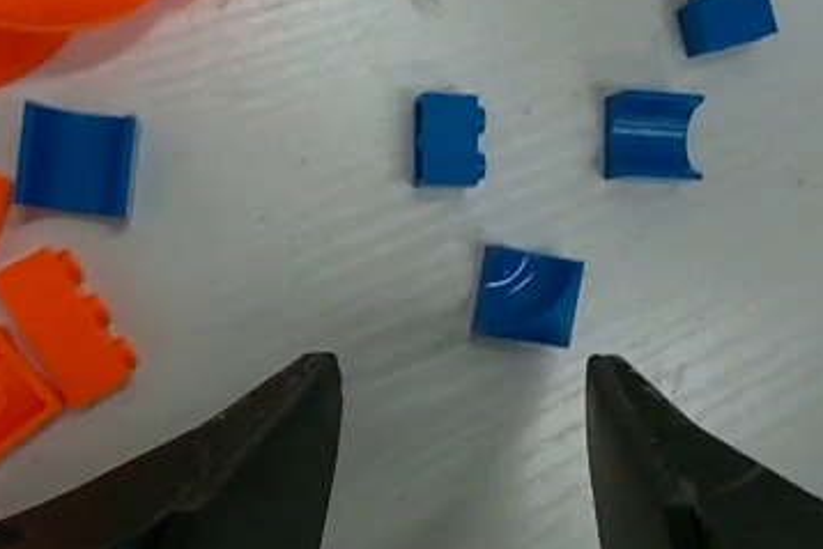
To push the blue brick at pixel [77, 157] off the nearer of the photo's left and right edges, which side of it do I poke, left or right?
right
In the picture, is moving to the blue brick at pixel [77, 157] from the centre a move towards or away from the left edge?
towards
